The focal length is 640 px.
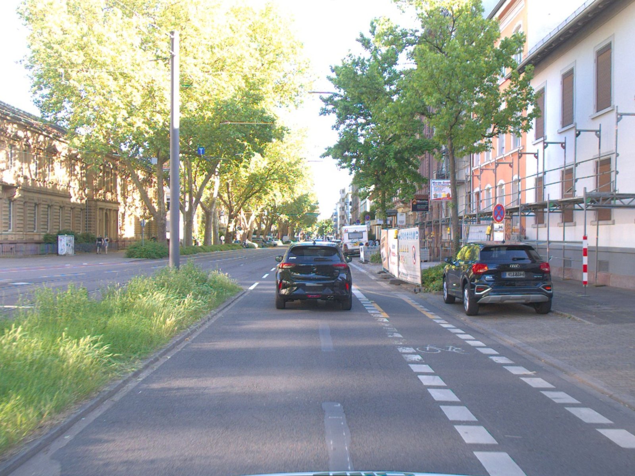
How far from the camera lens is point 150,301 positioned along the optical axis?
10.3 m

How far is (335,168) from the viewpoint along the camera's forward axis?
42420 mm

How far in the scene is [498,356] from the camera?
8745mm

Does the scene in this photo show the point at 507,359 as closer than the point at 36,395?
No

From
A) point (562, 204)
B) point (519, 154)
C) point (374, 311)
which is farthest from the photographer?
point (519, 154)

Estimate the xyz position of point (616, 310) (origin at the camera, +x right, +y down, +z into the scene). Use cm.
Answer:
(621, 143, 1319)

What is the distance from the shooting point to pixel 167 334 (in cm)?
918

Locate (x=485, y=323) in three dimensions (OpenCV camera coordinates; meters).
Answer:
(3.27, 1.58, 12.44)

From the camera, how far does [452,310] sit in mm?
14770

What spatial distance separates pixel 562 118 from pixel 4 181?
40.2 m

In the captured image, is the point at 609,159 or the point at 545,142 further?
the point at 545,142

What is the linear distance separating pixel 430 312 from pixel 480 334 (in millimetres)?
3213

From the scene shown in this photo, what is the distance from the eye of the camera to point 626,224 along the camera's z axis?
17904 millimetres

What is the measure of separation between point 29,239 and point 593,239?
1856 inches

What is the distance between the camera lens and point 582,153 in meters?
20.9

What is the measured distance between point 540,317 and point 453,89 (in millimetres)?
7477

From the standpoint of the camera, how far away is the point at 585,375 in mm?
7577

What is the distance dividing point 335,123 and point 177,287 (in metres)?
29.1

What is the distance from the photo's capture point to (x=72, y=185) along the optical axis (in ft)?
208

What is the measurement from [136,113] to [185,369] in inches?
1715

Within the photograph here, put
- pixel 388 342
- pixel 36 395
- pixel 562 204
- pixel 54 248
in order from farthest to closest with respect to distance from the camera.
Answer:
pixel 54 248 → pixel 562 204 → pixel 388 342 → pixel 36 395

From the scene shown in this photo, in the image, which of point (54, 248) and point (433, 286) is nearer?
point (433, 286)

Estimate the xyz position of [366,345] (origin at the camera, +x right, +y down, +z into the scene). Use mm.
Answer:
(724, 1510, 9470)
